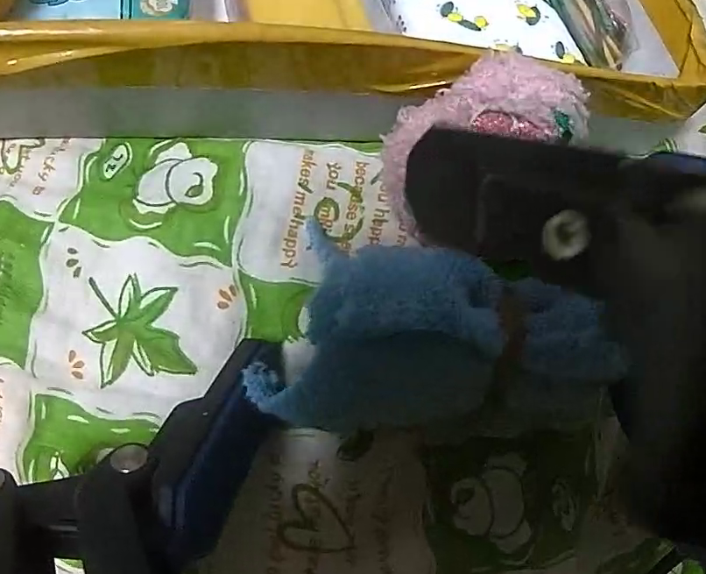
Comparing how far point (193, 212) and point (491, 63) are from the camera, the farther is point (193, 212).
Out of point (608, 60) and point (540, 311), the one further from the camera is point (608, 60).
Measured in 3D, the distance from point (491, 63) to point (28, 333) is 120 millimetres.
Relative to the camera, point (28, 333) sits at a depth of 109 millimetres.
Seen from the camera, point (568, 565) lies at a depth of 108 millimetres.
